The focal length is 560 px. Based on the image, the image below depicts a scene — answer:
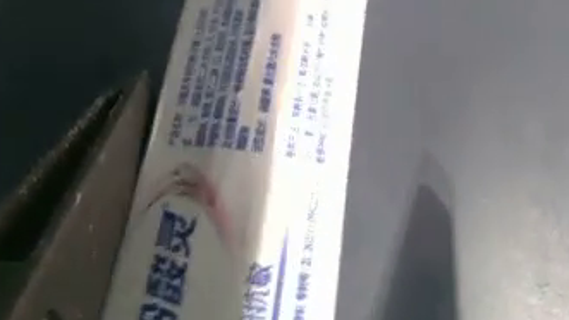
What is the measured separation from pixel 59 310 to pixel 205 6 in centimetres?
7.1

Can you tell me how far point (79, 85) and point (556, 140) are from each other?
0.156 meters

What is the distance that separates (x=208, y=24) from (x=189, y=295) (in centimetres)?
5.8

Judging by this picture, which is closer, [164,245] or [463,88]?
[164,245]

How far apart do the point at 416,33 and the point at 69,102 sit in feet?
0.382

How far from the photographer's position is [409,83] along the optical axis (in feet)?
0.605

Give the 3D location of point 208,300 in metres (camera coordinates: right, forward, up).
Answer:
(-0.013, 0.103, -0.025)

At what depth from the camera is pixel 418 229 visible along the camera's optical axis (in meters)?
0.168

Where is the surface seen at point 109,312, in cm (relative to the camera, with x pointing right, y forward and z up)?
(-3.1, 10.4, -2.7)

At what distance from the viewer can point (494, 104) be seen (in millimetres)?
183

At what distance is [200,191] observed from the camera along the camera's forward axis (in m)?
0.109

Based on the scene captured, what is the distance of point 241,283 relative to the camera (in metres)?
0.104

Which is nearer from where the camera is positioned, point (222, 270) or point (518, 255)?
point (222, 270)

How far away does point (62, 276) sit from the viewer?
3.42 inches

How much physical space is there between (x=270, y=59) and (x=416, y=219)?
77mm

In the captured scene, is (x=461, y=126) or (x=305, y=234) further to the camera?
(x=461, y=126)

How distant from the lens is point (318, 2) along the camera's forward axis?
0.126 m

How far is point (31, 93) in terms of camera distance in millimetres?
183

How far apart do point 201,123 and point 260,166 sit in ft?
0.050

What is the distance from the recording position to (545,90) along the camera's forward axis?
0.185 metres

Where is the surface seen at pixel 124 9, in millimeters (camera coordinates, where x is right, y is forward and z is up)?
(-54, 193, 51)
